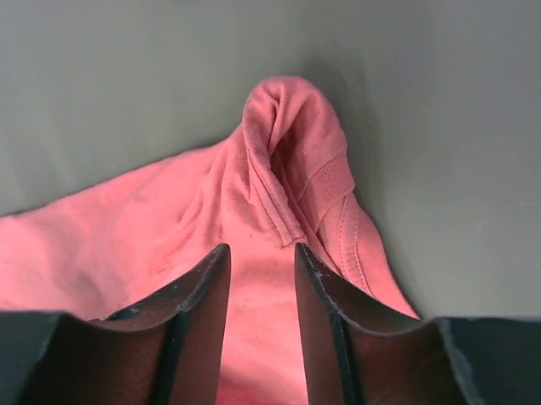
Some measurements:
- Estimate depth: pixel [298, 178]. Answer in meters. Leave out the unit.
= 0.179
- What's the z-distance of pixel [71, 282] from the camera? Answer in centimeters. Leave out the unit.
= 32.0
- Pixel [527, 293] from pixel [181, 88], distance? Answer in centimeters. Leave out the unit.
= 22.5
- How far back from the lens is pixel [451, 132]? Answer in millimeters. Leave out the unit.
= 158
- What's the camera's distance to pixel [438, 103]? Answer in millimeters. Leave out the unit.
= 157
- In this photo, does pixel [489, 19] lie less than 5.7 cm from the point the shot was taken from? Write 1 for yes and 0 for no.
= 0
